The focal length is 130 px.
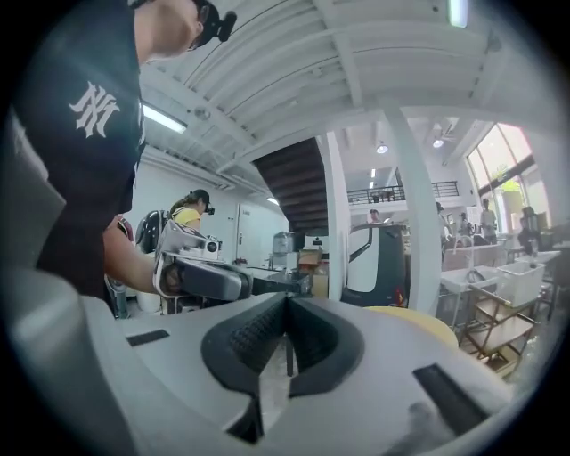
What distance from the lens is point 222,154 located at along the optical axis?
2.18m

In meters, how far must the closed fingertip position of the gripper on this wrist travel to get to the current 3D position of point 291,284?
0.80

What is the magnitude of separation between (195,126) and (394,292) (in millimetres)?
3333

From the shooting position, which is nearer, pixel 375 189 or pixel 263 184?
pixel 263 184

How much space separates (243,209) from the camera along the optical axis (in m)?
3.73

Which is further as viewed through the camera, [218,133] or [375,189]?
[375,189]

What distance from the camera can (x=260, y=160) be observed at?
2279 mm

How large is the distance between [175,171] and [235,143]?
4.748ft

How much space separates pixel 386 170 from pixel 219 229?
7.46 metres

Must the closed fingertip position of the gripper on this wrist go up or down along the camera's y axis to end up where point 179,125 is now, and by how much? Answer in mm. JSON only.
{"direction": "up", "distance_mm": 1256}

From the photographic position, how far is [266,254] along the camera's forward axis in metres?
4.32

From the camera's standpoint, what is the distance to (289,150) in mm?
2041

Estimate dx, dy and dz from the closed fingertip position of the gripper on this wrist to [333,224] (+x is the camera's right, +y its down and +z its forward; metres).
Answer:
(0.522, -0.058, 1.279)

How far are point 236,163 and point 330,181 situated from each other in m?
1.72

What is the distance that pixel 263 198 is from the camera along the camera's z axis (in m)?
4.32

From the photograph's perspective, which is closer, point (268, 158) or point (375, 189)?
point (268, 158)

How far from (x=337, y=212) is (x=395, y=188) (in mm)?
6504

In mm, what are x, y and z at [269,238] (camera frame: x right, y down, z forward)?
(-521, 433, 4496)

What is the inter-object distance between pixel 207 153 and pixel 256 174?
105.8 cm

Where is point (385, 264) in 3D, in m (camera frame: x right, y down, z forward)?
(1.061, 0.410, 1.211)

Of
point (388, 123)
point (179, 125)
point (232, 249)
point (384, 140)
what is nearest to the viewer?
point (388, 123)

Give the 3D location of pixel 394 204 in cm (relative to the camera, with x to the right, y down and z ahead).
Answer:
(510.8, -97.4, 522.5)

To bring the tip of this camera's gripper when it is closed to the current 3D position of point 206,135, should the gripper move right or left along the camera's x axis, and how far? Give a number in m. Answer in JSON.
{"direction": "left", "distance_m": 1.268}

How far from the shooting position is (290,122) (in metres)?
1.59

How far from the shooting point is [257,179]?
2978mm

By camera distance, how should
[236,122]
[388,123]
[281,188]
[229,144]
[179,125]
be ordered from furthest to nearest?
[281,188], [229,144], [236,122], [179,125], [388,123]

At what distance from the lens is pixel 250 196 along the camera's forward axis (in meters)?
4.00
